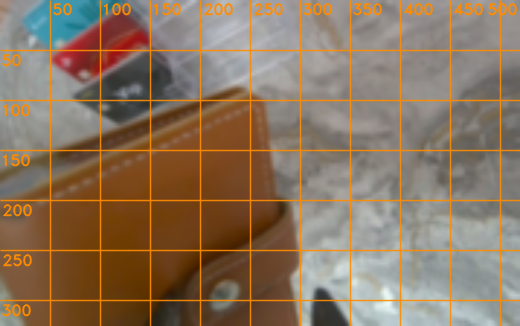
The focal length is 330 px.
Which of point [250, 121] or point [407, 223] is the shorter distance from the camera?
point [250, 121]
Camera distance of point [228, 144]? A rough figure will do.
9 centimetres
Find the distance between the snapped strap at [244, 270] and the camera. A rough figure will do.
10 centimetres
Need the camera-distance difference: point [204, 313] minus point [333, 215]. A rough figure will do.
-12 centimetres
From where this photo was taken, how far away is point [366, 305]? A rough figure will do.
21 centimetres
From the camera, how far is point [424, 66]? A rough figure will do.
21 centimetres
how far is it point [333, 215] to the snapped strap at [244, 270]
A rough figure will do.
13 centimetres
